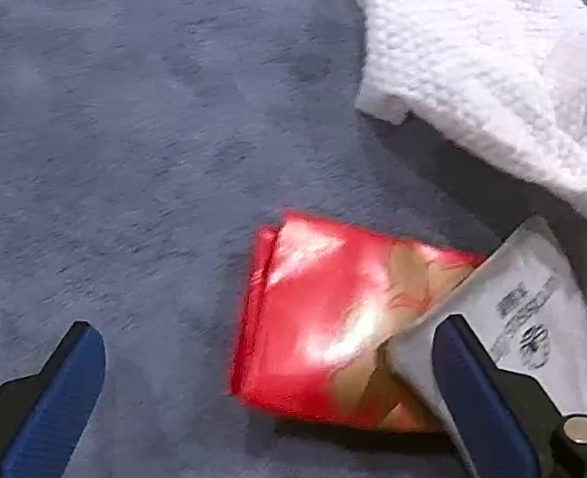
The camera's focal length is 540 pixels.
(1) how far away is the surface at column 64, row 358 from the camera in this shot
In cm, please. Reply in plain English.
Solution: Measured from the camera, the surface at column 64, row 358 is 9.8 cm away.
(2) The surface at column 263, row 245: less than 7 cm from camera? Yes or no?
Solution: no
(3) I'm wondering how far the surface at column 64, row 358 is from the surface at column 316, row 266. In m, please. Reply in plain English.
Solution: A string stretched from the surface at column 316, row 266 to the surface at column 64, row 358 would measure 0.062 m.
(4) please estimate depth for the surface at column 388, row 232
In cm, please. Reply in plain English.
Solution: The estimated depth of the surface at column 388, row 232 from the camera is 15.4 cm.
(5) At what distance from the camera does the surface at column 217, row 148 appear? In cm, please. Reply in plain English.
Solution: The camera sees the surface at column 217, row 148 at a depth of 14.8 cm.
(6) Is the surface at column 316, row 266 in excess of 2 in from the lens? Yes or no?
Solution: yes
